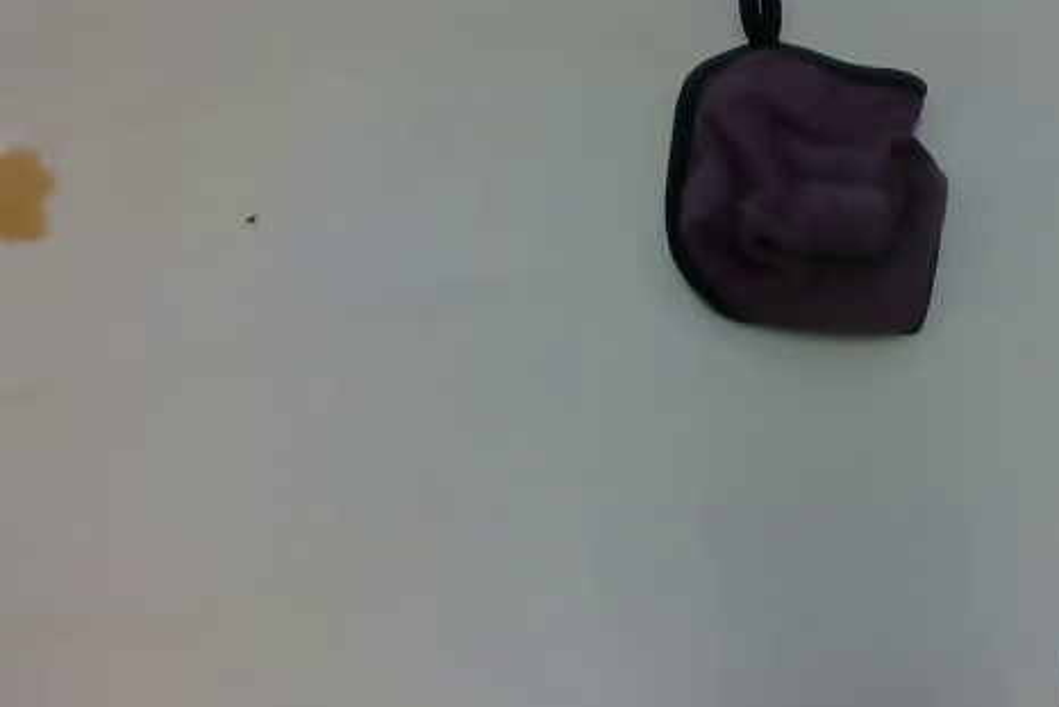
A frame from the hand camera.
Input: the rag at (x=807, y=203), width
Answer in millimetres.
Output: 117
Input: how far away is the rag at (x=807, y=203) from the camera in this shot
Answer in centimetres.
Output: 55.7
